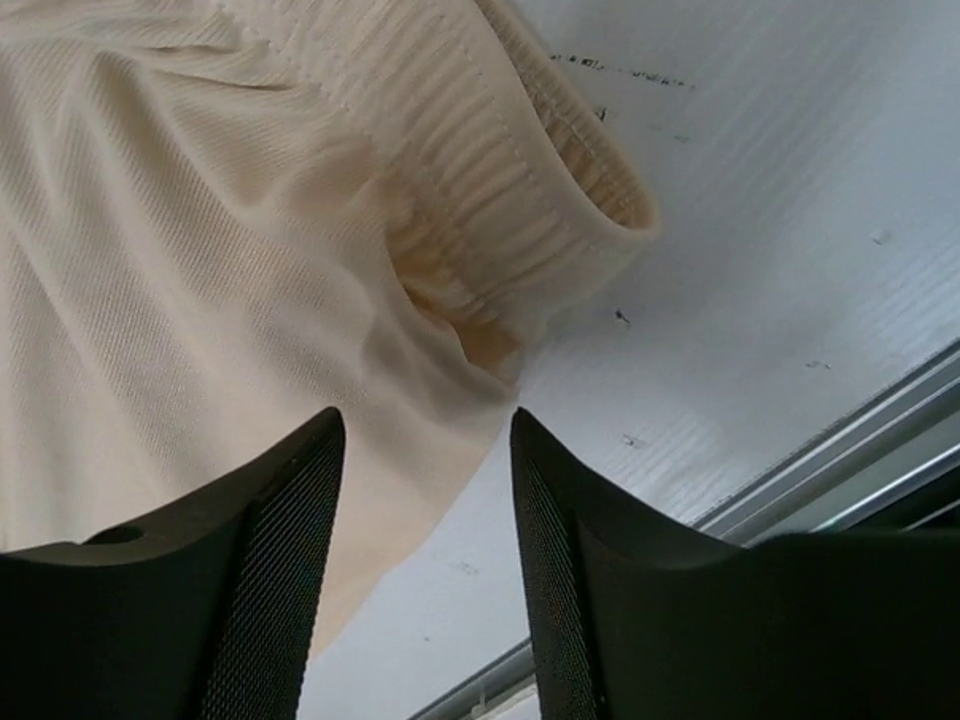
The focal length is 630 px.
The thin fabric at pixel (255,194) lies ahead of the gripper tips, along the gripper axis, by 2 centimeters.
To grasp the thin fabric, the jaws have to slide left.
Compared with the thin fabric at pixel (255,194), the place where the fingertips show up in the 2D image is lower.
